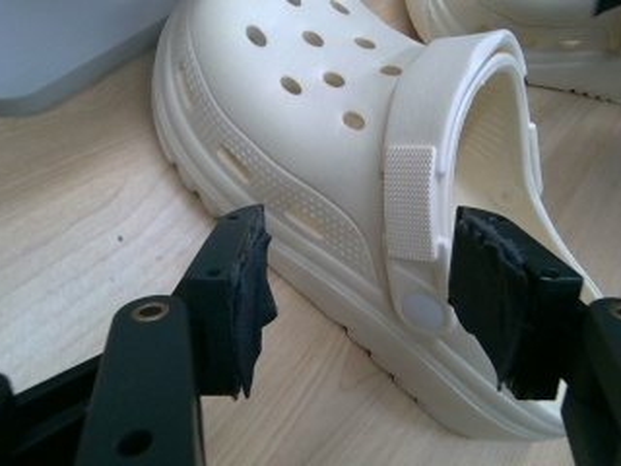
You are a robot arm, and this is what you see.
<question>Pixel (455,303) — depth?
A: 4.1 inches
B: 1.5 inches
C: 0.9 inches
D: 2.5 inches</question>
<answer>A</answer>
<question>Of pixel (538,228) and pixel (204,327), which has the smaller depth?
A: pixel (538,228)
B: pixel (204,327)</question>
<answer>B</answer>
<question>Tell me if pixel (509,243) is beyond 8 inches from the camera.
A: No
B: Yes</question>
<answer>A</answer>
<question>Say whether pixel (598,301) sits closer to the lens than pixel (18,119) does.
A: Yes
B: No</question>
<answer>A</answer>
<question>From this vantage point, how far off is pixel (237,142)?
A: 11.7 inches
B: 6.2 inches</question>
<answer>B</answer>
